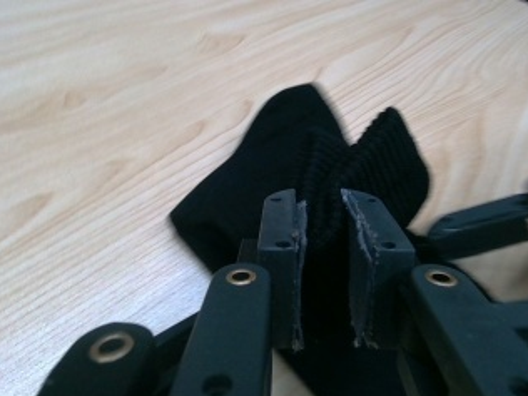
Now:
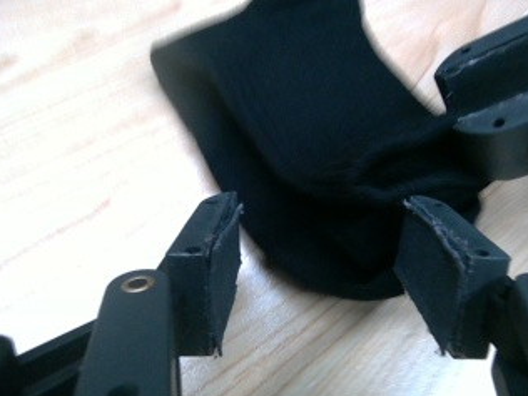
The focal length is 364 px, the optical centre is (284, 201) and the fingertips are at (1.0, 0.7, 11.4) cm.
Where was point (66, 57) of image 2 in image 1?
[99, 197]
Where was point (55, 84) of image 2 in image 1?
[92, 228]
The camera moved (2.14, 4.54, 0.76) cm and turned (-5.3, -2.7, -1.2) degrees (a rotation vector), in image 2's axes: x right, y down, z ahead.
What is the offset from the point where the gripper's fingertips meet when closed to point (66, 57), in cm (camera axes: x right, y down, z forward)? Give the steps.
Same point in image 1: (99, 197)
Lens distortion: small
With the camera's turn undone = (99, 197) rotated by (5.3, 2.7, 1.2) degrees = (120, 160)
Disparity in y = 160 - 57 = 103 px
Pixels from centre = 160 - 201 = -41 px
Depth = (focal length * move down - pixels from centre * move ahead) / disparity = (364 * 4.54 - (-41) * 0.76) / 103 = (1652.56 - (-31.16)) / 103 = 1683.72 / 103 = 16.3 cm
Right of the camera = (x - centre x) * depth / focal length = (66 - 284) * 16.3 / 364 = -9.8 cm
Down from the camera = (y - centre y) * depth / focal length = (57 - 201) * 16.3 / 364 = -6.4 cm
From the fingertips = (right, down, depth) - fingertips = (-9.8, -6.4, 16.3) - (1.0, 0.7, 11.4) = (-10.8, -7.1, 4.9) cm
Is that point where the fingertips would close? no
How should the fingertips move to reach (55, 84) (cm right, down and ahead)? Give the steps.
Same point in image 1: (92, 228)
Lens distortion: small
With the camera's turn undone = (92, 228) rotated by (5.3, 2.7, 1.2) degrees = (114, 190)
Disparity in y = 190 - 84 = 106 px
Pixels from centre = 190 - 201 = -11 px
Depth = (focal length * move down - pixels from centre * move ahead) / disparity = (364 * 4.54 - (-11) * 0.76) / 106 = (1652.56 - (-8.36)) / 106 = 1660.92 / 106 = 15.7 cm
Right of the camera = (x - centre x) * depth / focal length = (55 - 284) * 15.7 / 364 = -9.9 cm
Down from the camera = (y - centre y) * depth / focal length = (84 - 201) * 15.7 / 364 = -5.0 cm
From the fingertips = (right, down, depth) - fingertips = (-9.9, -5.0, 15.7) - (1.0, 0.7, 11.4) = (-10.9, -5.7, 4.3) cm
Is that point where the fingertips would close? no
